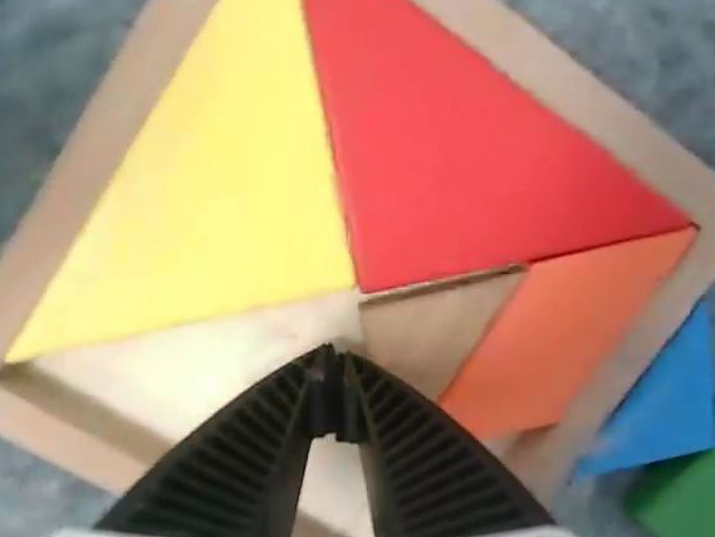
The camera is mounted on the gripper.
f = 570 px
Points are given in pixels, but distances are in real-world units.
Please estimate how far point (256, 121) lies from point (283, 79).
0.3 inches
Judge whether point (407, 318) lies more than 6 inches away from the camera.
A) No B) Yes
A)
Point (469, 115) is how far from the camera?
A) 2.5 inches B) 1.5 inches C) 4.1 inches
C)
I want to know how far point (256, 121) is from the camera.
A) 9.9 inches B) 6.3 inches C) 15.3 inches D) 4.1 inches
D)
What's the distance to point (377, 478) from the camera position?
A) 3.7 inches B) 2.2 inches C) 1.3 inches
A)
